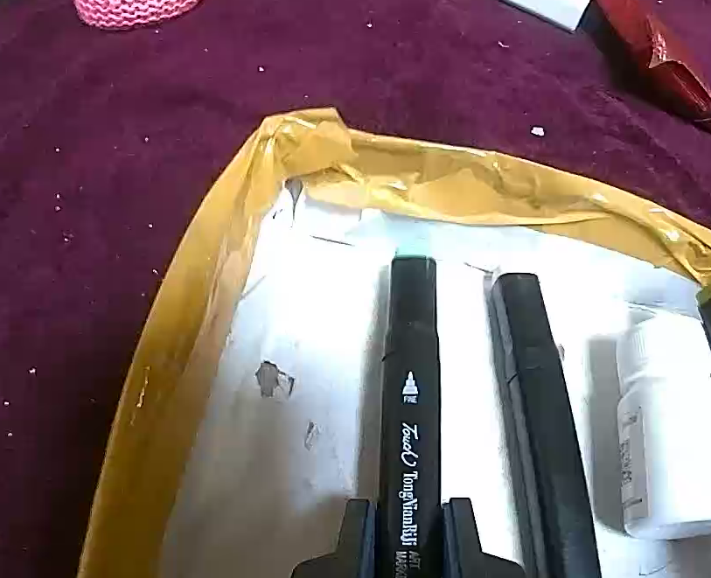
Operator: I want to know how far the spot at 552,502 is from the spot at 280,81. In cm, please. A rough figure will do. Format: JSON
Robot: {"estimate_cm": 19}
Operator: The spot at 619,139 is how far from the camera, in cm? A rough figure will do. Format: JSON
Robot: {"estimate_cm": 23}
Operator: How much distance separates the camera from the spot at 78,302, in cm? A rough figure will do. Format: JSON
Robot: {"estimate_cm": 15}
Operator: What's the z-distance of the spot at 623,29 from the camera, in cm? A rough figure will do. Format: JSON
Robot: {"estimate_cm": 26}
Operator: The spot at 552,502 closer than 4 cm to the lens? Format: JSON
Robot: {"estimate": false}
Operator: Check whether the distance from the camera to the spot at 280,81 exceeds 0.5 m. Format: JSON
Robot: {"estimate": false}
